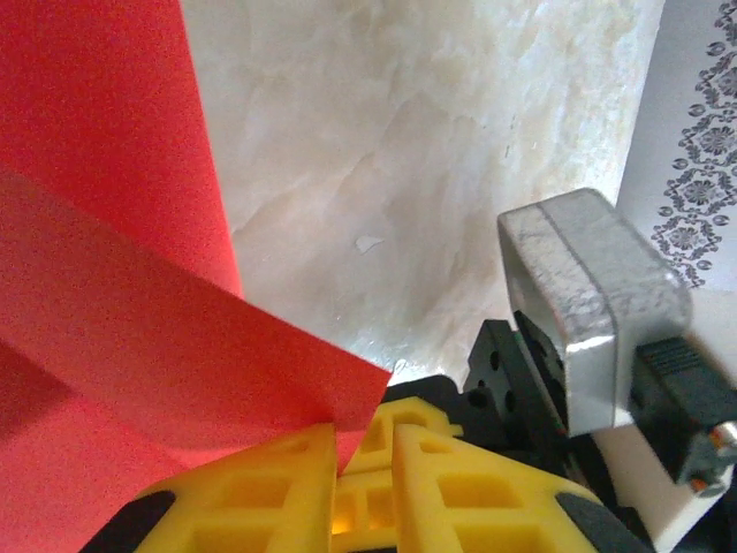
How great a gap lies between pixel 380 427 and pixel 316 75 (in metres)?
0.100

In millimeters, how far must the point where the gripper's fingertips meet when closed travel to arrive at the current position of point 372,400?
9

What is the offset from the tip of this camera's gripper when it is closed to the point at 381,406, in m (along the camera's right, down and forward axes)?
(0.005, 0.004, 0.044)

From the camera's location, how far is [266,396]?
8.5cm

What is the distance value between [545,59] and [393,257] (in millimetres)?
148

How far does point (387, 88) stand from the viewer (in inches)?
5.62

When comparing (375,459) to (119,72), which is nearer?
(119,72)

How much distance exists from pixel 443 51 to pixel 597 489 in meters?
0.148

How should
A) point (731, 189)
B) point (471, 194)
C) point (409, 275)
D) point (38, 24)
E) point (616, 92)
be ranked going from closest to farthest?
point (38, 24), point (409, 275), point (471, 194), point (616, 92), point (731, 189)

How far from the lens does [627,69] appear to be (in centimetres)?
37.5

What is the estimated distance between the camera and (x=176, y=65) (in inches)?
3.54

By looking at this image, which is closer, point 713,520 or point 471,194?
point 713,520

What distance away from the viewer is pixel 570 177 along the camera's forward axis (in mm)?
336

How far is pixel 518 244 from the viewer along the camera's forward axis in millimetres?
97

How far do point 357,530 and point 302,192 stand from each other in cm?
9.1

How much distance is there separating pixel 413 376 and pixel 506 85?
143 mm

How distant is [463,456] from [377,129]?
105 mm

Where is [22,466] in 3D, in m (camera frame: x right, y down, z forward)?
(-0.067, 0.037, 0.089)

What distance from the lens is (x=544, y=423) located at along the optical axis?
5.09 inches

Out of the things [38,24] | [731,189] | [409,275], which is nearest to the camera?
[38,24]

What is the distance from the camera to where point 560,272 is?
8.8 cm

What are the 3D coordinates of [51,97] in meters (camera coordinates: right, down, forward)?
(-0.052, -0.031, 0.075)

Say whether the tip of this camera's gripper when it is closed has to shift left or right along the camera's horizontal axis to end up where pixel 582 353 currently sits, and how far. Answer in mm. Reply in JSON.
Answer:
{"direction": "right", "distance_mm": 39}

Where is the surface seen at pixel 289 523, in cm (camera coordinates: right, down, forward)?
(-0.9, 3.1, 5.7)

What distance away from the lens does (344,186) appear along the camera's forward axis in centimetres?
14.1

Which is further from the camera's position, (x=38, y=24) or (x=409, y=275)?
(x=409, y=275)

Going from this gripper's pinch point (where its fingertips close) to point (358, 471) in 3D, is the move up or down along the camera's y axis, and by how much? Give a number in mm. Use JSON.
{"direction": "down", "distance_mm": 19}
